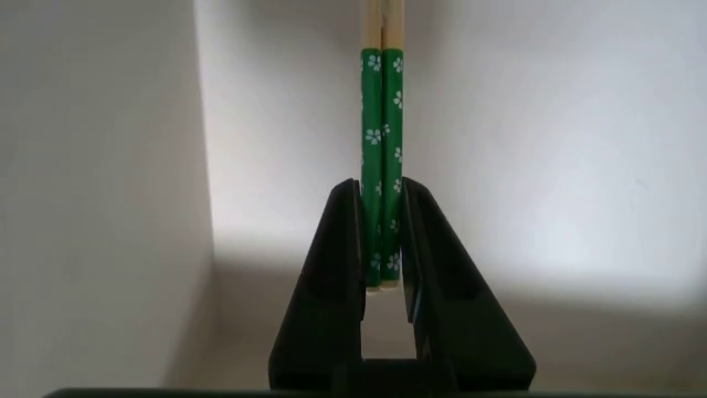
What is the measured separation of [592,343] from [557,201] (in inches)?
4.58

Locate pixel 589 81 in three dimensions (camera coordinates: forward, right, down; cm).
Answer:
(19.5, 12.9, -6.4)

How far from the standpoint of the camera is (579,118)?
0.204 metres

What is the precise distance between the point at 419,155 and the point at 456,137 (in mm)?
24

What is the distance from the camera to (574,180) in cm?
21.9

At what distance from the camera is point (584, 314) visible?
9.78 inches

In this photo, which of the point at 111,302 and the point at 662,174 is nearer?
the point at 111,302

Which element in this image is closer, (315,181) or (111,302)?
(111,302)

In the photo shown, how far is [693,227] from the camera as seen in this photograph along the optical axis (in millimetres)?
220

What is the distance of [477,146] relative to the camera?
8.50 inches

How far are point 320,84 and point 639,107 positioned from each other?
0.178m

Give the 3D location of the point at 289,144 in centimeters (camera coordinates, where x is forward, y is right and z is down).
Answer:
(21.9, -3.8, -3.3)

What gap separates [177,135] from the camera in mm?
183

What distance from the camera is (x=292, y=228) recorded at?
0.239 metres

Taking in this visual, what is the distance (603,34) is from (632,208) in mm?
107

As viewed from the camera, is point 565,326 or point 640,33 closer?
point 640,33

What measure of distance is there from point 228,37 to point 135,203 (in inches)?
3.83

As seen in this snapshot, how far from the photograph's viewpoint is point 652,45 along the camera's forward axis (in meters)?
0.185

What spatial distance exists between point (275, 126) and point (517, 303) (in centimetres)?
20.0

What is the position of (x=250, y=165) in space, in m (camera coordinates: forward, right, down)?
(0.222, -0.063, -0.020)

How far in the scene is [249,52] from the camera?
0.195 meters
